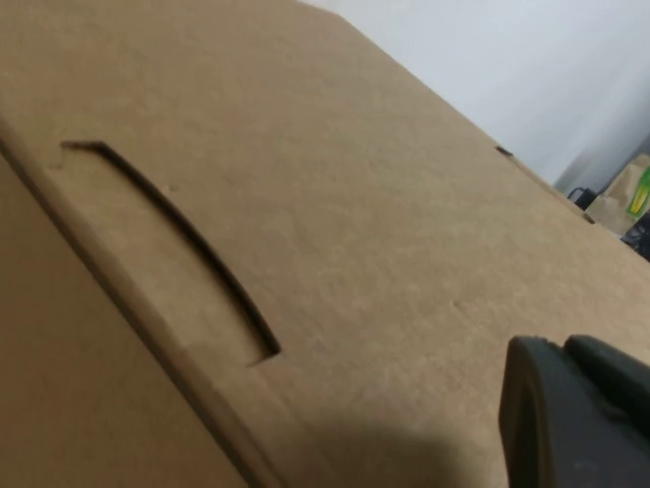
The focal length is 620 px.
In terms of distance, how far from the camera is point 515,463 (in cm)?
10.8

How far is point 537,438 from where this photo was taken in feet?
0.277

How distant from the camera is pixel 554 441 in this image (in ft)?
0.259

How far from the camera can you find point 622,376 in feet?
0.317

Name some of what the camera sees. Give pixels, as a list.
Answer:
- curved slit (181,221)

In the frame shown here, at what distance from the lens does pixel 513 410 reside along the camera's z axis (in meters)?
0.111
